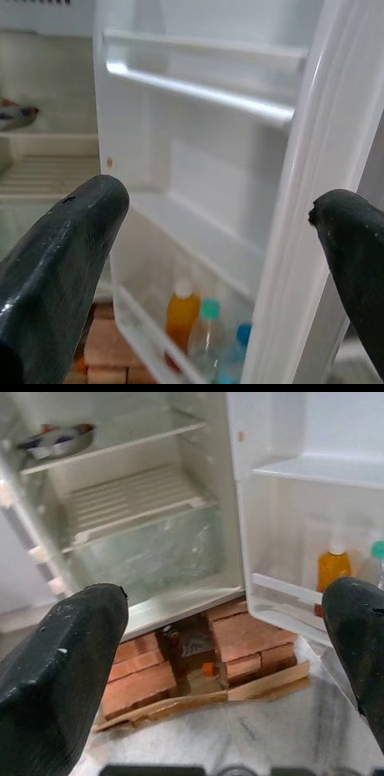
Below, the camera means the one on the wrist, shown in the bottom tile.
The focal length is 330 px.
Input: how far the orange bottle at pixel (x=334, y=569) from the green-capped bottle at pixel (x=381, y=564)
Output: Approximately 7.6 cm.
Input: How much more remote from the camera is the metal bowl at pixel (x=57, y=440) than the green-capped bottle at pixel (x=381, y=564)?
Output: Approximately 11.4 cm.
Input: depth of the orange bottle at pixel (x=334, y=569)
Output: Approximately 56.5 cm.
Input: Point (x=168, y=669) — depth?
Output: Approximately 92.7 cm.
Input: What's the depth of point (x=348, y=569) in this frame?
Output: Approximately 56.1 cm.
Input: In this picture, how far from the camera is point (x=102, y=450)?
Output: Approximately 63.7 cm.
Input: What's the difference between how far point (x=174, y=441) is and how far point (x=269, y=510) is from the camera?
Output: Approximately 32.9 cm.
